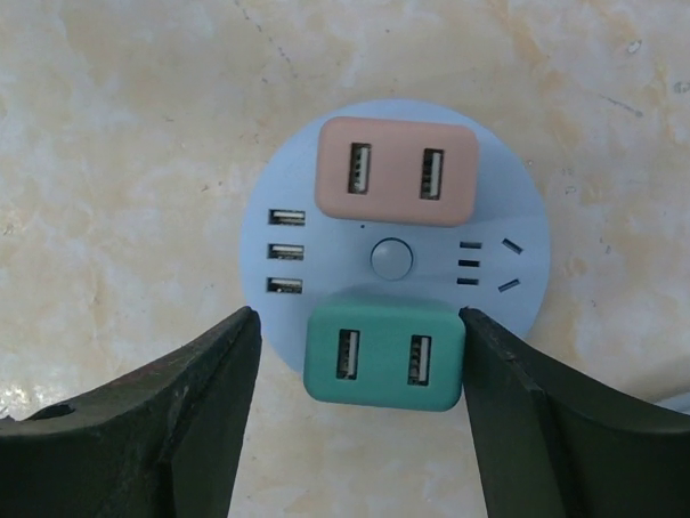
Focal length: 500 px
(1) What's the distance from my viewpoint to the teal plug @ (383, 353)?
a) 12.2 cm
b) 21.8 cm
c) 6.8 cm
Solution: a
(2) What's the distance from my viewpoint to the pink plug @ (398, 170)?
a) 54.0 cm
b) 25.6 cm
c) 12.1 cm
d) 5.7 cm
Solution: c
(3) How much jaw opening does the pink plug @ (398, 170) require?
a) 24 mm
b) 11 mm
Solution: a
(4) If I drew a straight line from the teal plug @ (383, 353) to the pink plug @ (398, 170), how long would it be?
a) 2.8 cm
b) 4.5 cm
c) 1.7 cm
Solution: b
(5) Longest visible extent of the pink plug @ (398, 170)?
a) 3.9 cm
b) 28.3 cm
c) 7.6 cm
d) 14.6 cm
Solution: a
